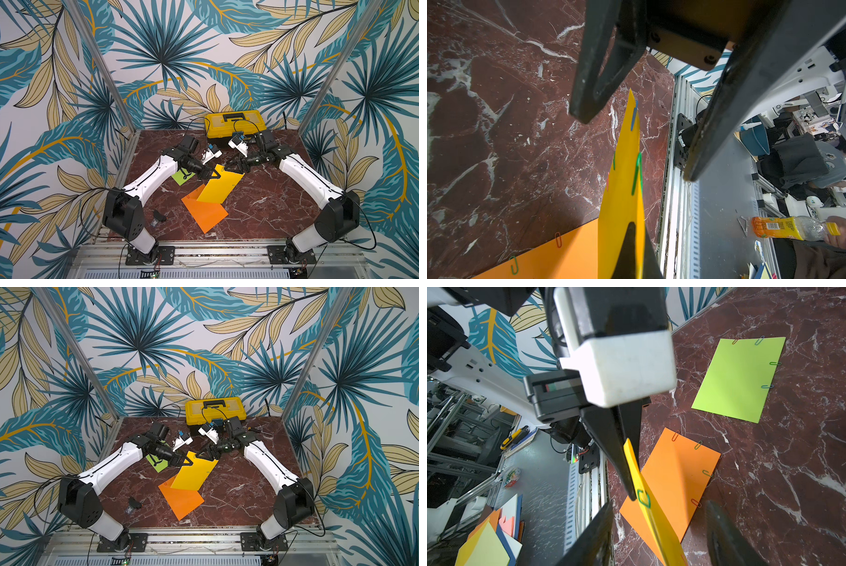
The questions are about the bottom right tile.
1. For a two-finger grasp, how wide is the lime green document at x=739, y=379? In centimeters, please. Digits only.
15.0
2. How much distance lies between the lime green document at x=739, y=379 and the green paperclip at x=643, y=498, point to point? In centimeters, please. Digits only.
36.3
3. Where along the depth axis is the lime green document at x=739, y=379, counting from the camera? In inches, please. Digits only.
15.3
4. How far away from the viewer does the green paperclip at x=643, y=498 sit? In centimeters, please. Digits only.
11.5
